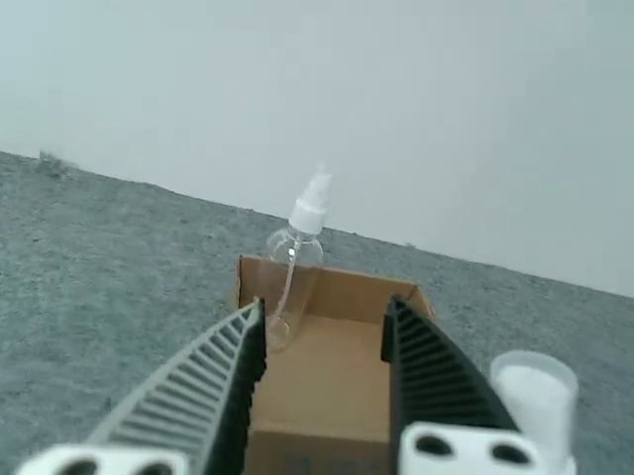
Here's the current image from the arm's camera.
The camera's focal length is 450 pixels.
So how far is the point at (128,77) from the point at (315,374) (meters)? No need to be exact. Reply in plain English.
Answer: The point at (315,374) lies at a distance from the point at (128,77) of about 0.32 m.
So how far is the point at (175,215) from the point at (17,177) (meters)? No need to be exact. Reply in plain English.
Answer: The point at (17,177) lies at a distance from the point at (175,215) of about 0.15 m.
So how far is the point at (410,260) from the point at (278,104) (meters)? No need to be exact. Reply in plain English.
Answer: The point at (278,104) lies at a distance from the point at (410,260) of about 0.23 m.
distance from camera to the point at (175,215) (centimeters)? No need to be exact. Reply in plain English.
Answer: The point at (175,215) has a depth from the camera of 45 cm.
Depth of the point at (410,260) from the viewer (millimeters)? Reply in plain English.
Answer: The range from the camera to the point at (410,260) is 520 mm.
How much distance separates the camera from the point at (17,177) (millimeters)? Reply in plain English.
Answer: The point at (17,177) appears at a camera distance of 427 mm.
